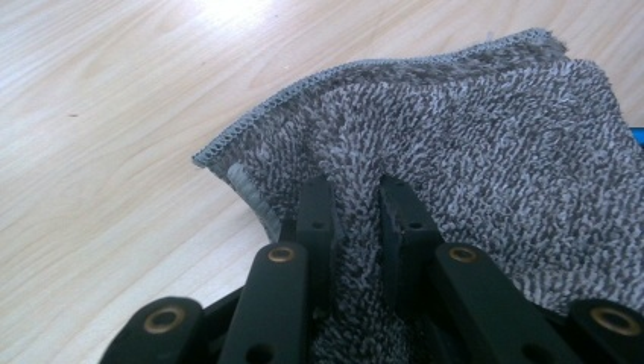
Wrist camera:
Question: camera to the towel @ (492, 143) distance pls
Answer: Roughly 11.4 cm.

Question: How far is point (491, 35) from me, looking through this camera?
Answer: Roughly 19.0 cm.

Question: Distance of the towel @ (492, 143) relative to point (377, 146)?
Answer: Roughly 4.1 cm.

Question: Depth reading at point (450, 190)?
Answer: Roughly 11.0 cm.

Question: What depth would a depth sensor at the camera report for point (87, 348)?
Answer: Roughly 14.2 cm.

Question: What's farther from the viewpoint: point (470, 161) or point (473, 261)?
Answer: Point (470, 161).

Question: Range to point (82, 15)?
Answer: Roughly 20.1 cm.

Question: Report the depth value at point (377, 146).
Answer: Roughly 11.1 cm.

